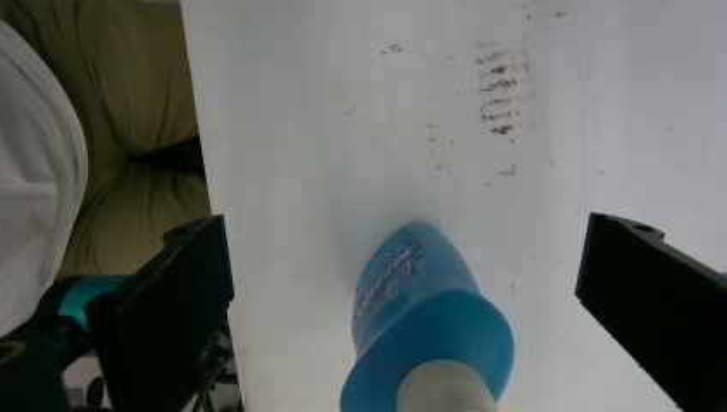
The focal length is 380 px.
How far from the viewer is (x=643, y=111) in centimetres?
28.5

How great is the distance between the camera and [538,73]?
285mm

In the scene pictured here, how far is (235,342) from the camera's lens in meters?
0.321

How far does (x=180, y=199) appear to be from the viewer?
1.544ft

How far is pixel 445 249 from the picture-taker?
0.232m

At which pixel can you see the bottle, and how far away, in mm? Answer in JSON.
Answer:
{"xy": [424, 316], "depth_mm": 142}

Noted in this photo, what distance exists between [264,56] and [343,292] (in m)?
0.200

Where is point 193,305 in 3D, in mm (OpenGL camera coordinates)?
(-36, -21, -79)

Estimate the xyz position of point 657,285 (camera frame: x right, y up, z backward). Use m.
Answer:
(0.058, -0.016, -0.074)

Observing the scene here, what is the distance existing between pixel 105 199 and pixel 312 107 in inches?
12.56

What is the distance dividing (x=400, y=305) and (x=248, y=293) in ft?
0.650

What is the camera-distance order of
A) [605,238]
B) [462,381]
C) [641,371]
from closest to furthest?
[605,238] < [462,381] < [641,371]

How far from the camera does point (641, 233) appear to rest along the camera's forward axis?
0.262ft

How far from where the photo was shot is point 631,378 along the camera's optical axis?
0.311 m

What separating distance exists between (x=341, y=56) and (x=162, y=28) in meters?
0.260

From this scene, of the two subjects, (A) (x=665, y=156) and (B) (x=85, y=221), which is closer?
(A) (x=665, y=156)

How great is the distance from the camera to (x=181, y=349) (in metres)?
0.074
